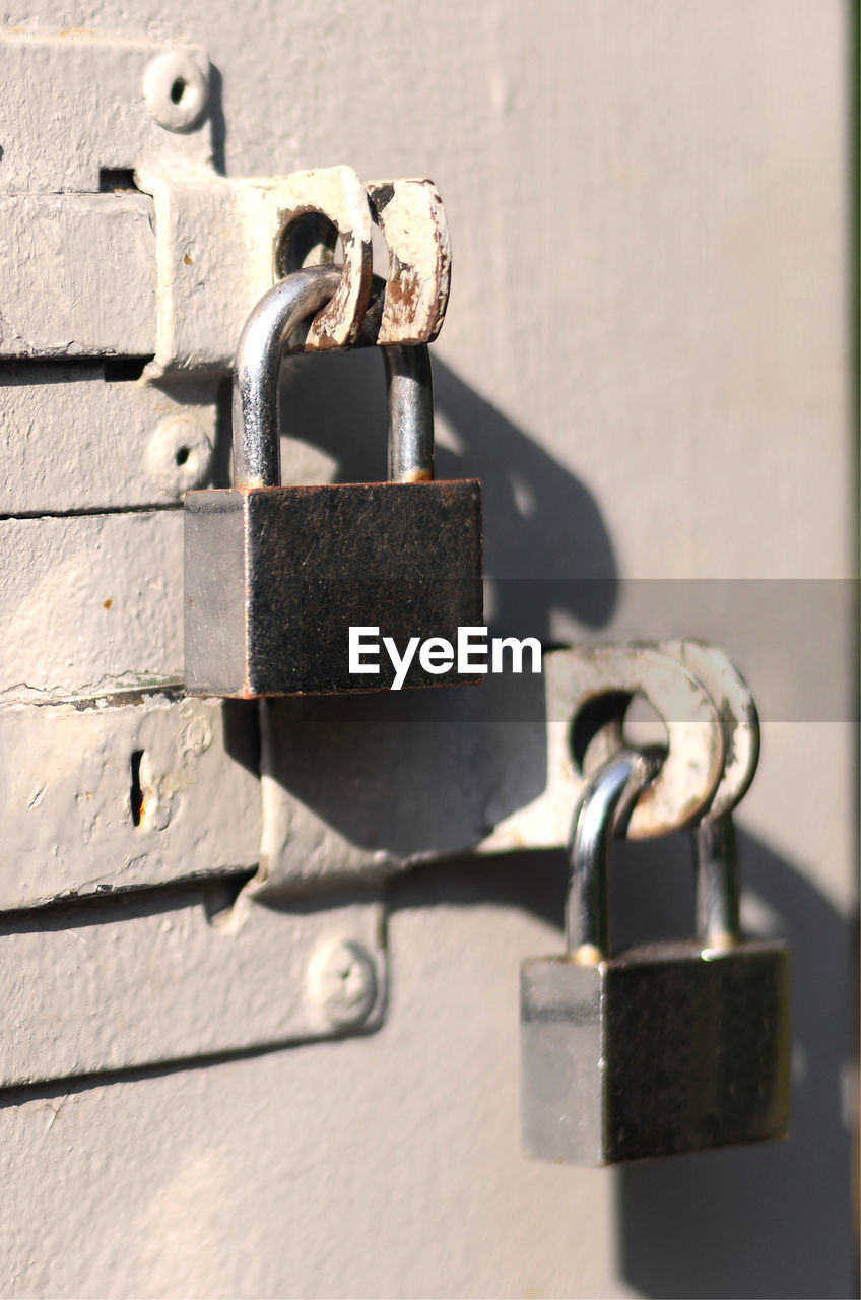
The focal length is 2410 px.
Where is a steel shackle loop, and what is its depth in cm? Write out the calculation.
Pixel: (267, 386)
Edges: (239, 352), (431, 433)
Size in pixels = sqrt((431 - 239)**2 + (433 - 352)**2) = 208 px
Physical size ~ 3.6 cm
Depth = focal length * physical size / size in pixels = 2410 * 3.6 / 208 = 41.7 cm
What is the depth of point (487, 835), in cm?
48.1
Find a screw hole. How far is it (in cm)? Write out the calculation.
Pixel: (135, 788)
Edges: (135, 825), (137, 749)
Size in pixels = sqrt((137 - 135)**2 + (825 - 749)**2) = 76 px
Physical size ~ 1.4 cm
Depth = focal length * physical size / size in pixels = 2410 * 1.4 / 76 = 44.4 cm
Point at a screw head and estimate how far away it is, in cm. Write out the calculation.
Pixel: (343, 982)
Edges: (337, 938), (350, 1027)
Size in pixels = sqrt((350 - 337)**2 + (1027 - 938)**2) = 90 px
Physical size ~ 1.7 cm
Depth = focal length * physical size / size in pixels = 2410 * 1.7 / 90 = 45.5 cm
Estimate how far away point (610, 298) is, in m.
0.494
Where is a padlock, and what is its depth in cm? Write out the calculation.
Pixel: (325, 539)
Edges: (322, 692), (329, 267)
Size in pixels = sqrt((329 - 322)**2 + (692 - 267)**2) = 425 px
Physical size ~ 7.3 cm
Depth = focal length * physical size / size in pixels = 2410 * 7.3 / 425 = 41.4 cm
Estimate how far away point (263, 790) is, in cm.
45.1
